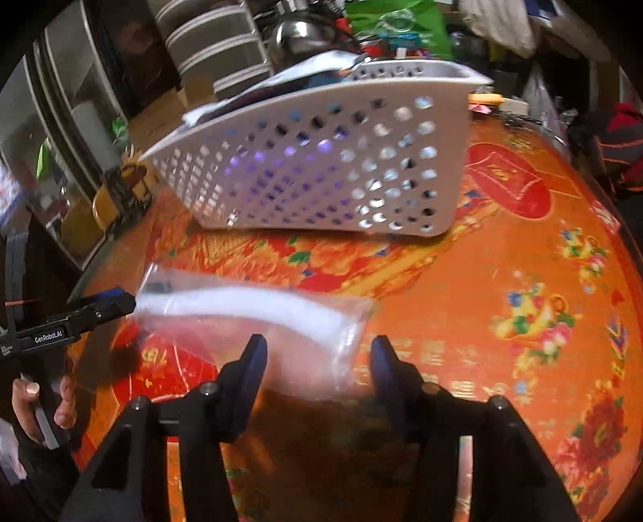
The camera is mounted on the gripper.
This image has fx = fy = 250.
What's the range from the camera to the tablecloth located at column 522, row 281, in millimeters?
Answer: about 134 mm
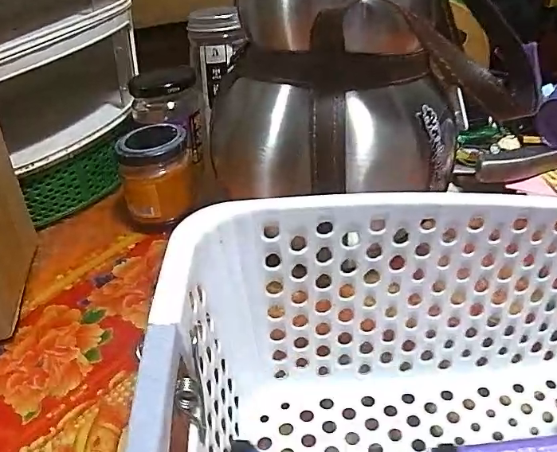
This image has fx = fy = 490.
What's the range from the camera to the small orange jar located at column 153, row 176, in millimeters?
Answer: about 367 mm
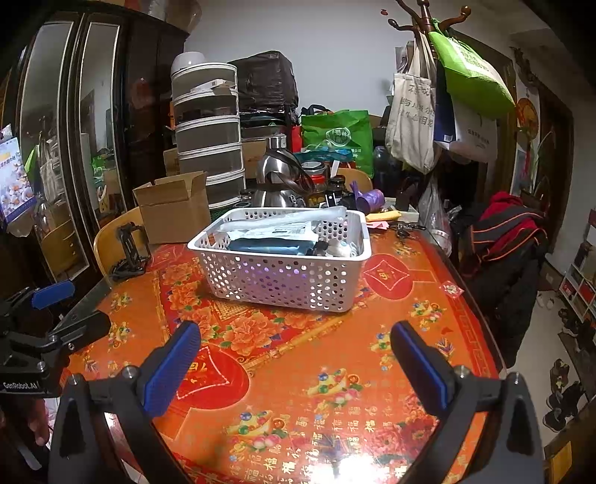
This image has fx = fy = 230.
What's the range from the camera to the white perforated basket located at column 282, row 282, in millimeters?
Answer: about 351 mm
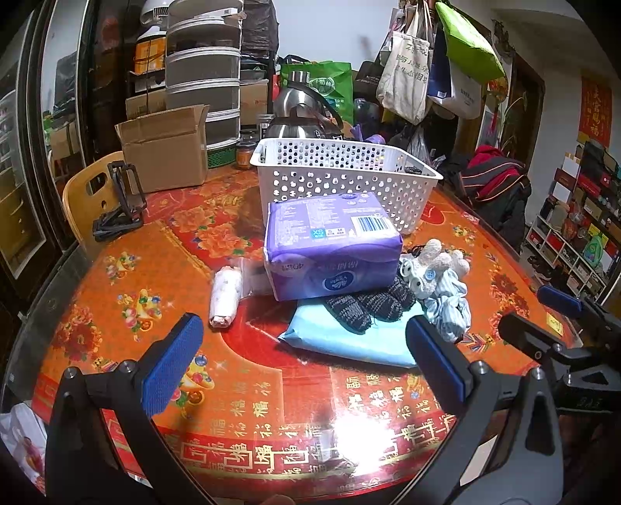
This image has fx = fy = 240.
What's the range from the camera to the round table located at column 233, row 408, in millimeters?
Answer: about 171 mm
